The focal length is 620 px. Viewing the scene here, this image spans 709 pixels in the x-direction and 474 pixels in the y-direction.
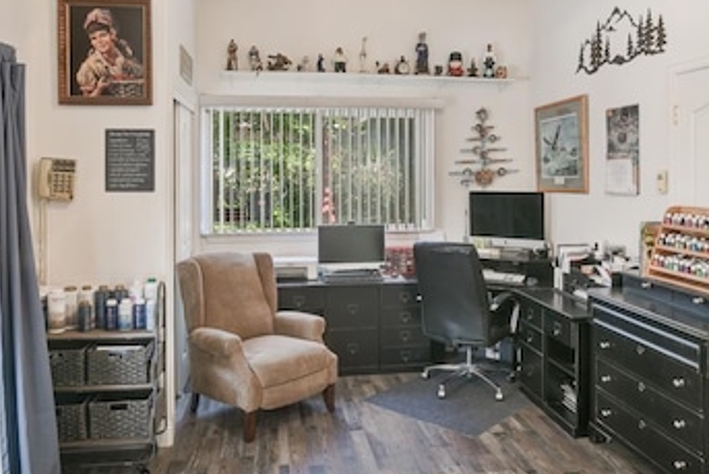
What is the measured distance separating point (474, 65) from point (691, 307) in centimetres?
285

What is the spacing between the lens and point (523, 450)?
3452 mm

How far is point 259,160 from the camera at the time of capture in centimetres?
497

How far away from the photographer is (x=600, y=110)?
401 centimetres

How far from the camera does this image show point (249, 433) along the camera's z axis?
3.61 meters

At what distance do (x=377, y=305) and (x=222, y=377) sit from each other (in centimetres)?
139

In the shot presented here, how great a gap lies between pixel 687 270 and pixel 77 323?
9.95 ft

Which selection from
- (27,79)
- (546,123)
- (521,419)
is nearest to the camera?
(27,79)

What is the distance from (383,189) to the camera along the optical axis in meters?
5.13

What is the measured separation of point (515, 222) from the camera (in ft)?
15.5

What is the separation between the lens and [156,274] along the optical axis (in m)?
3.49

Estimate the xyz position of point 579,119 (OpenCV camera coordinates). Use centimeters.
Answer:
(159, -83, 426)

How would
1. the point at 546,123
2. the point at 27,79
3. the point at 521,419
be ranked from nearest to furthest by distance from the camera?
the point at 27,79, the point at 521,419, the point at 546,123

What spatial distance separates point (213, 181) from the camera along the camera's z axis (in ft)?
16.2

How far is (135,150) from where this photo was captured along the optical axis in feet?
11.1

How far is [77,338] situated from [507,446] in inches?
91.4

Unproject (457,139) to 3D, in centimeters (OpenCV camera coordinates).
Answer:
(88, -82, 514)

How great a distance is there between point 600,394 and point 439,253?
4.24 feet

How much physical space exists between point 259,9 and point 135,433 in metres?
3.21

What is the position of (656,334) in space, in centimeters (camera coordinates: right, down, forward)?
(139, 44, 284)

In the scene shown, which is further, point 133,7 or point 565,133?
point 565,133

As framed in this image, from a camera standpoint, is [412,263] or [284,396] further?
[412,263]
